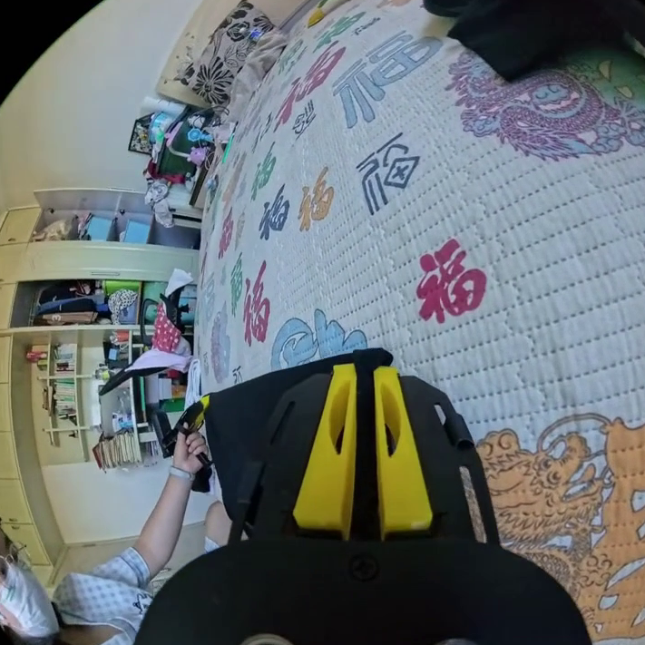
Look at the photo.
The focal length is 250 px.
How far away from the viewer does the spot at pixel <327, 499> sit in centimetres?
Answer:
5.7
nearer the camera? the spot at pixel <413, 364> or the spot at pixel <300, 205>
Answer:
spot at pixel <413, 364>
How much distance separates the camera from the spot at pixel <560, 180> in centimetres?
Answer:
8.2
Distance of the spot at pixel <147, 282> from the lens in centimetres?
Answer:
223.5
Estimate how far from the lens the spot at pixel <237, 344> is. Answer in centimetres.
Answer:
43.2
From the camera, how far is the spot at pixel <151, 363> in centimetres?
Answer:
119.0
